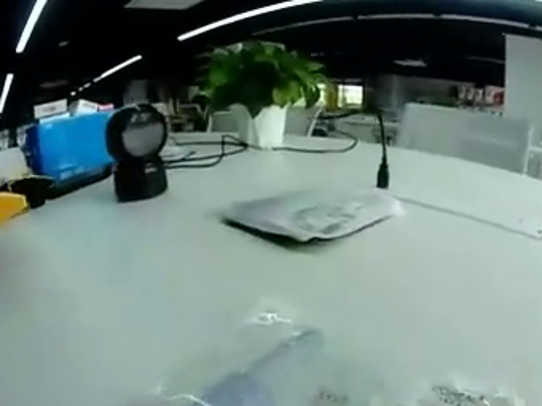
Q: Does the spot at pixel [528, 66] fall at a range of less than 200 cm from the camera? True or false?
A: False
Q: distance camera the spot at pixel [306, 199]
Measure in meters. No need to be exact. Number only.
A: 0.36
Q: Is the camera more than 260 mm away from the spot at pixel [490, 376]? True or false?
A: False
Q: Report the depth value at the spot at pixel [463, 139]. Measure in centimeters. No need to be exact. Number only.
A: 94
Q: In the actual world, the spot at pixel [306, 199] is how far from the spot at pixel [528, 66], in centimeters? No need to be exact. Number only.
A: 545
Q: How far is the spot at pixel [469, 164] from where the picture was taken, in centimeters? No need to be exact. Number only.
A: 76
